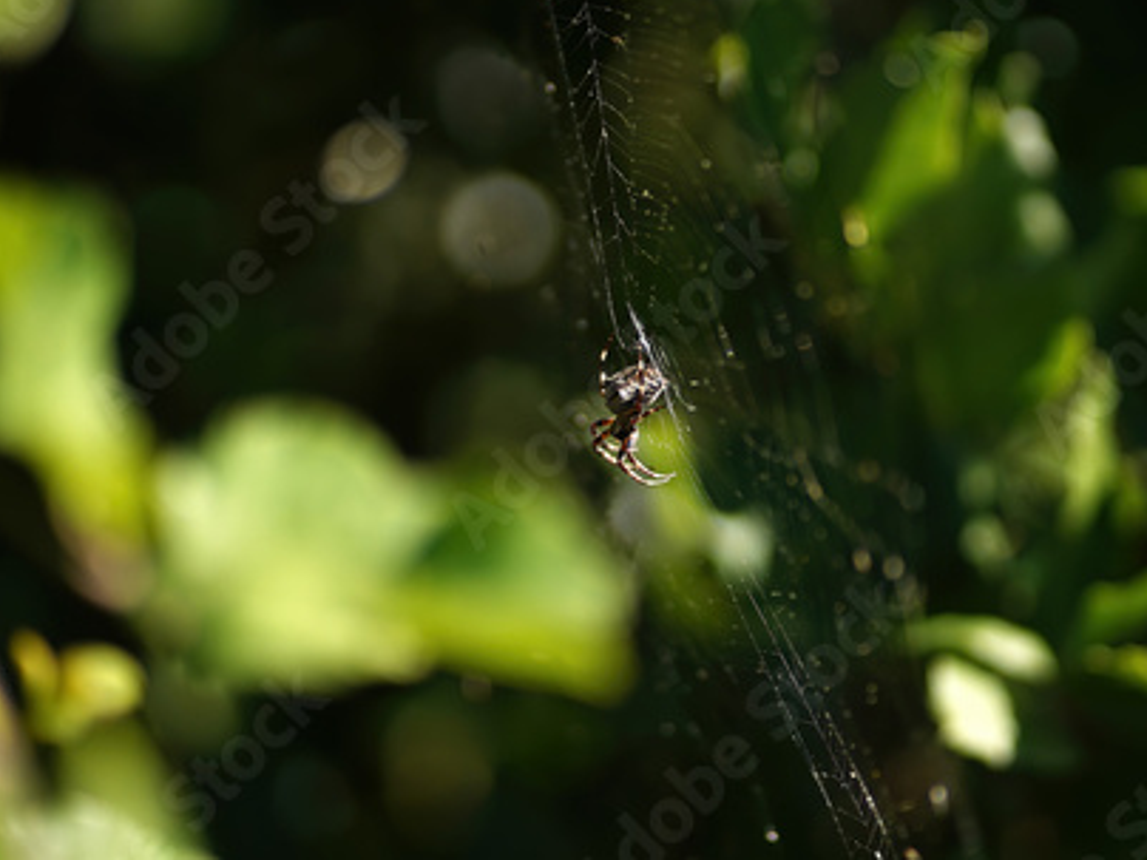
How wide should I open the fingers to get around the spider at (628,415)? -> 0.9 cm
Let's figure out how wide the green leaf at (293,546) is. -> 4.8 cm
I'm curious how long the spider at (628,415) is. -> 1.6 cm
